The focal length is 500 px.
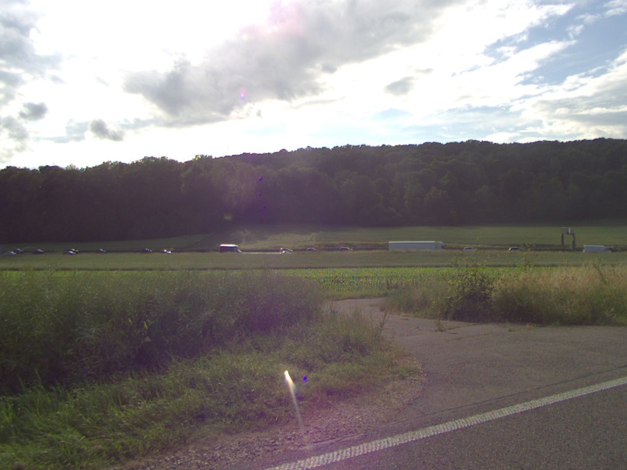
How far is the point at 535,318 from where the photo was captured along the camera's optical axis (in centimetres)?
1148

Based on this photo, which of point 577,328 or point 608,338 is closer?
point 608,338

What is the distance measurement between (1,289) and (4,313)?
314mm

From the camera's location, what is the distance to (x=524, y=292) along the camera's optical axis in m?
12.0

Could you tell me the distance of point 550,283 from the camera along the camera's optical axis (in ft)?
38.4

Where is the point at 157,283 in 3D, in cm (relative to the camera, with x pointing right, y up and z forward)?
(-201, -60, 623)

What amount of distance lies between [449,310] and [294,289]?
4.82m

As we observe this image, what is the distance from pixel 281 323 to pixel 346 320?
1000mm

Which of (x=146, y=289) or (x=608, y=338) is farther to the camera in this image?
(x=608, y=338)

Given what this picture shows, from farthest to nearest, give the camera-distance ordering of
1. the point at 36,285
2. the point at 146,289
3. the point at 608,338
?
the point at 608,338
the point at 146,289
the point at 36,285

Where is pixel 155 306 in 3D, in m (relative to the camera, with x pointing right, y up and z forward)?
(-1.82, -0.79, 5.57)

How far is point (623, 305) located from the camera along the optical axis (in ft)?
37.5

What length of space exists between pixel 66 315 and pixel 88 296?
0.30 meters

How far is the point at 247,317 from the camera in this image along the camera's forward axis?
758 cm

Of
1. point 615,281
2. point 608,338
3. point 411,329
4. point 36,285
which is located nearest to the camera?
point 36,285

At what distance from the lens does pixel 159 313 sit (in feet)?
19.4

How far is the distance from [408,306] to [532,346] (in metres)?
7.57

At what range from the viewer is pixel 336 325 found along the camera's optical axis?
7611mm

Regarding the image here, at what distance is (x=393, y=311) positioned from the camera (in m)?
13.9

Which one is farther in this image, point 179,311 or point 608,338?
point 608,338

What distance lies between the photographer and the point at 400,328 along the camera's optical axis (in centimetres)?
1002

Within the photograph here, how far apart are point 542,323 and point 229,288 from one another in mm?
6470

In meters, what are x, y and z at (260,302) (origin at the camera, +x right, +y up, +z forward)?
(-0.87, -1.05, 7.99)
